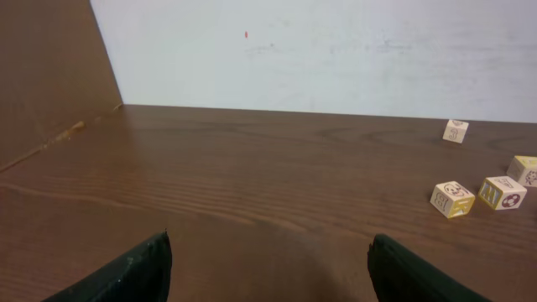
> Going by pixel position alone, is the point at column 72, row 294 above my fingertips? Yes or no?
No.
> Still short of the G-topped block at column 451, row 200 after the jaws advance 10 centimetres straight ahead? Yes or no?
Yes
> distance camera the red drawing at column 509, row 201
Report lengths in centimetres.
The red drawing at column 509, row 201 sits about 32.6 centimetres away.
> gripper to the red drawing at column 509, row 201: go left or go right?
For the red drawing at column 509, row 201, it's right.
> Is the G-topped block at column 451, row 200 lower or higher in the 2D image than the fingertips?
In the 2D image, the G-topped block at column 451, row 200 appears higher than the fingertips.
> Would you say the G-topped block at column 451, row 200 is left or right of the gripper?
Easy: right.
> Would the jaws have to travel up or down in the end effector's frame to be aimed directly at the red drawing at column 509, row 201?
In the tool frame, pointing straight at the red drawing at column 509, row 201 requires the gripper to move down.
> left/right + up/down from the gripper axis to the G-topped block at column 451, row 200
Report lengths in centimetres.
Move 21.0 centimetres to the right and 11.5 centimetres down.
